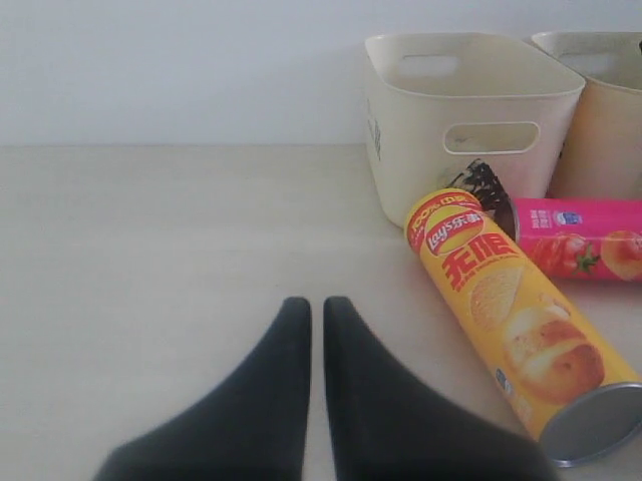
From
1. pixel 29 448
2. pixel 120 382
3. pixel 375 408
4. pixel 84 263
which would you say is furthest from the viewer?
pixel 84 263

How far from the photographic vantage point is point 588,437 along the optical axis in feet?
0.906

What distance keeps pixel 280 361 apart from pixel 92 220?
1.667ft

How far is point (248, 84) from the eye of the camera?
653 mm

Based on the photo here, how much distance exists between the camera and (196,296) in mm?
427

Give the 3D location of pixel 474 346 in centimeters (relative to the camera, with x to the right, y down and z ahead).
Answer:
(10.6, 8.7, 33.9)

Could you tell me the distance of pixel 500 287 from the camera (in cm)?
33.1

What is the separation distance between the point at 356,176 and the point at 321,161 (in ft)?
0.205

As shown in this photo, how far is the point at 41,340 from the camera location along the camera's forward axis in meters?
0.386

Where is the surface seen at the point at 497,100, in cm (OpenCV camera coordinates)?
(14.2, -9.4, 39.6)

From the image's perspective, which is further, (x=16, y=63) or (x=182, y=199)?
(x=16, y=63)

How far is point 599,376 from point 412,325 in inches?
5.98

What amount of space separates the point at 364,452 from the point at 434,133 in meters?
0.396

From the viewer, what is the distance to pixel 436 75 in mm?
641

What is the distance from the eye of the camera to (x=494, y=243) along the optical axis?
1.185ft

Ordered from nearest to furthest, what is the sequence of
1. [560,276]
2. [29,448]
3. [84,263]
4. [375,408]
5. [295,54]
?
[375,408] < [29,448] < [560,276] < [84,263] < [295,54]

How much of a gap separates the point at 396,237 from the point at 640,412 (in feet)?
0.868

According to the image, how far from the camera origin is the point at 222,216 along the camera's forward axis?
0.540m

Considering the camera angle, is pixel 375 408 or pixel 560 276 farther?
pixel 560 276

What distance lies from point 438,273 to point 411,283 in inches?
2.12

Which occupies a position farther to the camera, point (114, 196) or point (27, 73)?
point (27, 73)

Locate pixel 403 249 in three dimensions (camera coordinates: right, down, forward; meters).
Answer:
(0.083, 0.030, 0.483)

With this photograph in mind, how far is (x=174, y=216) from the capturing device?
54.0 cm
